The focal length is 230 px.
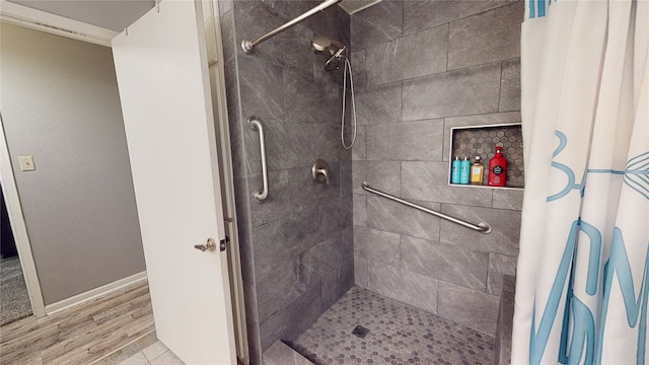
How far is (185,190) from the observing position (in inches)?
44.5

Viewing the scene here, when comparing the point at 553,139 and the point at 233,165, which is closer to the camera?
the point at 553,139

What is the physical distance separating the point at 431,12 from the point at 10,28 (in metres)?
3.01

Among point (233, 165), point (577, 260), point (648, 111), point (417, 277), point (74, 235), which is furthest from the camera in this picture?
point (74, 235)

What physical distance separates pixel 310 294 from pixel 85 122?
250cm

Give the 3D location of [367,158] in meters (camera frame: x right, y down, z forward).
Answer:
(0.35, -0.19, 1.87)

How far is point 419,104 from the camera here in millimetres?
1573

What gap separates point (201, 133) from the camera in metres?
1.00

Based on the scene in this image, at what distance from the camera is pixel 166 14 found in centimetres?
102

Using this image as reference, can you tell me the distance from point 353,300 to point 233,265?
1082mm

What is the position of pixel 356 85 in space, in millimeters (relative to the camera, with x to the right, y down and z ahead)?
(252, -764, 1820)

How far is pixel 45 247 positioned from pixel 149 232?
136cm

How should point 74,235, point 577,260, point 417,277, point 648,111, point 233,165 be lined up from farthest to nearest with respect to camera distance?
point 74,235
point 417,277
point 233,165
point 577,260
point 648,111

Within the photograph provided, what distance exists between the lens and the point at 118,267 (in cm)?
230

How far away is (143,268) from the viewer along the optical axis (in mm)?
2455

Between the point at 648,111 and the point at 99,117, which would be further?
the point at 99,117

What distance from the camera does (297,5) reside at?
54.2 inches

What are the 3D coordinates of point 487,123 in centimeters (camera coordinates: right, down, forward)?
(97, -35, 137)

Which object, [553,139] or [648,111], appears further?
[553,139]

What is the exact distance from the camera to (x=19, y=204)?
180 centimetres

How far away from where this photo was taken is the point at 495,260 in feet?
4.70

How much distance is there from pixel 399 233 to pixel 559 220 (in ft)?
4.20

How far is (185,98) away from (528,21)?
124 cm
